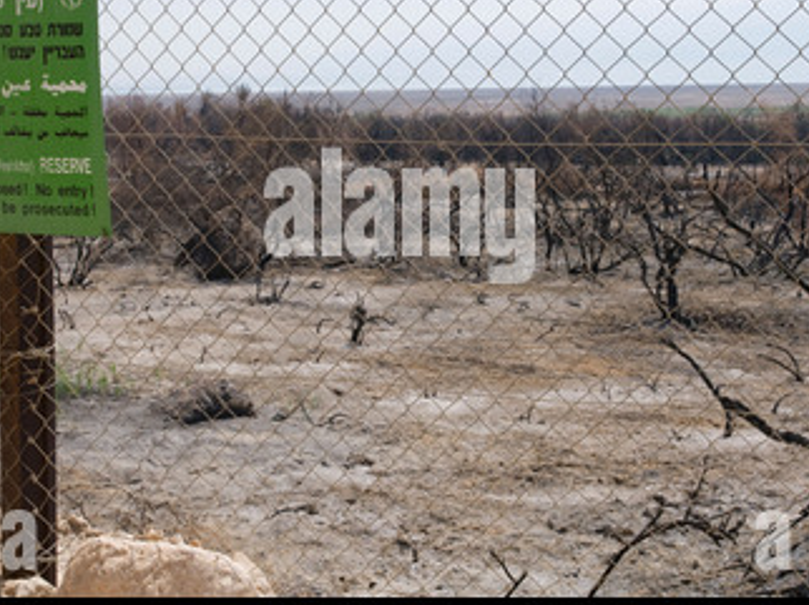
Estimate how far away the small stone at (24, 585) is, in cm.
334.1
